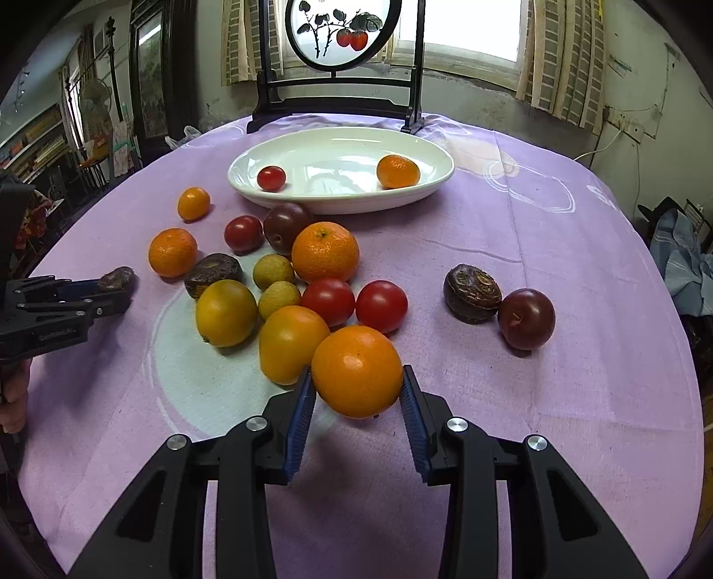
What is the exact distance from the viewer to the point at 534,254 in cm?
21.8

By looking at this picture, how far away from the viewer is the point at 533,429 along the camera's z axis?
11.8 centimetres

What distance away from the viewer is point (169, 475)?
0.05m

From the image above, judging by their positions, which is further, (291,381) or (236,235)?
(236,235)

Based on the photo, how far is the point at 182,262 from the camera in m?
0.18

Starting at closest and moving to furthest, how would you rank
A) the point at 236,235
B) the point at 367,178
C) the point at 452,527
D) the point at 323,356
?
1. the point at 452,527
2. the point at 323,356
3. the point at 236,235
4. the point at 367,178

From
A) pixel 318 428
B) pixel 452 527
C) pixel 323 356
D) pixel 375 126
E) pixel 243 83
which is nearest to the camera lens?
pixel 452 527

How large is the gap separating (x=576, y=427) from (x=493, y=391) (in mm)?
65

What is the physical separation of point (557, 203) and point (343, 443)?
14.97 inches

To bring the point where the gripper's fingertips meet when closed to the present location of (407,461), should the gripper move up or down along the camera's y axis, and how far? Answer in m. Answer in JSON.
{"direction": "down", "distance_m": 0.039}

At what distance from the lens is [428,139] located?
416 mm

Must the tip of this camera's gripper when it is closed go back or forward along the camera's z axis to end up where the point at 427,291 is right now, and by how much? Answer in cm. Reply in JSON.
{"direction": "forward", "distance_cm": 5.7}

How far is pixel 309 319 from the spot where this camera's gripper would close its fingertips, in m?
0.04

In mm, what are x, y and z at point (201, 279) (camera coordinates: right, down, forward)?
(-102, -16, 158)

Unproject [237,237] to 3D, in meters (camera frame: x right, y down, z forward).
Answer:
(-0.096, -0.052, 0.200)

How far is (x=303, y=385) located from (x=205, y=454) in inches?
1.84

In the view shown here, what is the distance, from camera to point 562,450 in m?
0.11

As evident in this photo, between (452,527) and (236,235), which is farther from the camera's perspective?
(236,235)

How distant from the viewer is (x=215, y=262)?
0.17m

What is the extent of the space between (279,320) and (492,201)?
0.888ft

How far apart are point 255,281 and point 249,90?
4.770 feet

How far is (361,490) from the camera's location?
0.10m

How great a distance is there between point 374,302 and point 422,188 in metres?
0.12

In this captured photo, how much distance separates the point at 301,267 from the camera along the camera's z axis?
0.553 ft

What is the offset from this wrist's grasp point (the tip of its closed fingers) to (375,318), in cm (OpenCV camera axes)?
(0.9, -2.8, 2.1)

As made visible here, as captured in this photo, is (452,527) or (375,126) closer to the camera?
(452,527)

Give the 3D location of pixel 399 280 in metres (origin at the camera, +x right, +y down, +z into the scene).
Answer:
(0.029, -0.016, 0.193)
